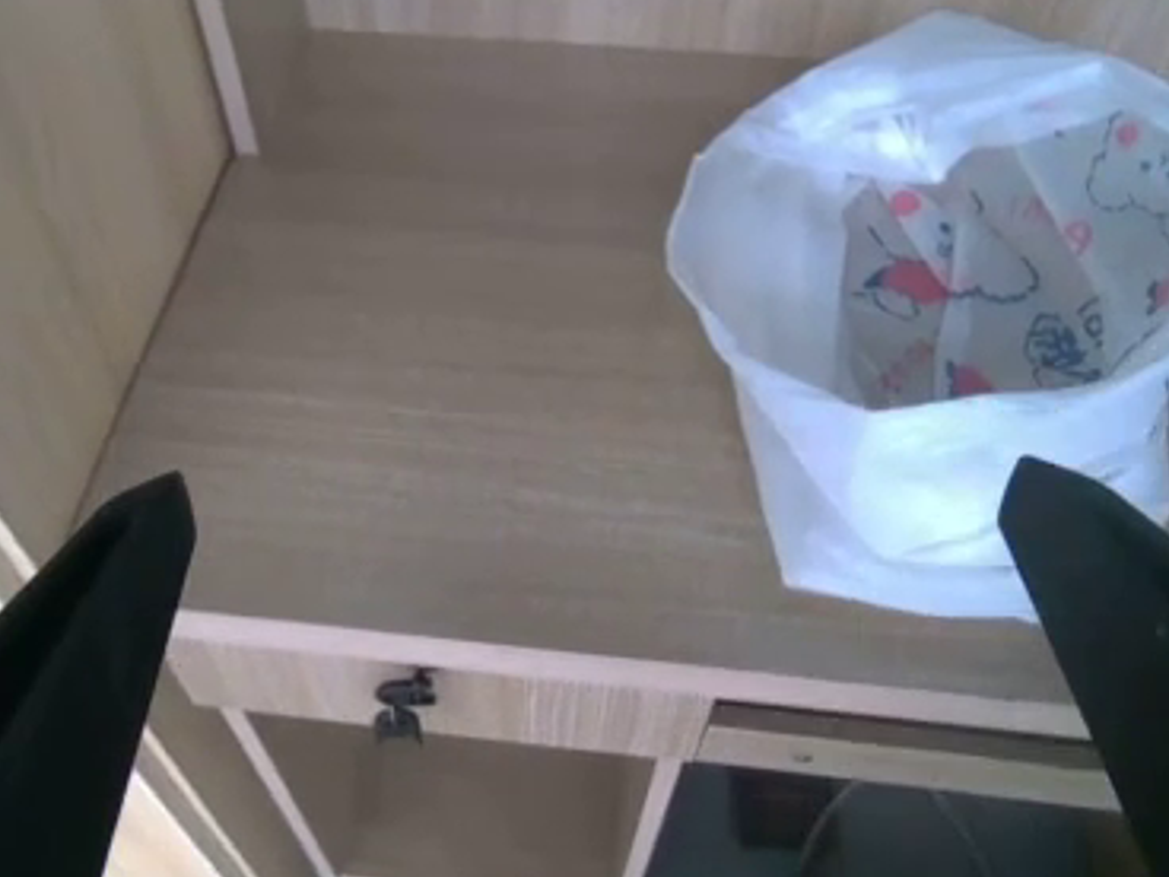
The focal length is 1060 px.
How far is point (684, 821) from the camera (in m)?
1.15
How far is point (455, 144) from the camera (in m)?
0.67
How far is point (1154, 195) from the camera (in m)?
0.53
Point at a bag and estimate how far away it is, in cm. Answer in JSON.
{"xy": [979, 224], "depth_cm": 60.0}
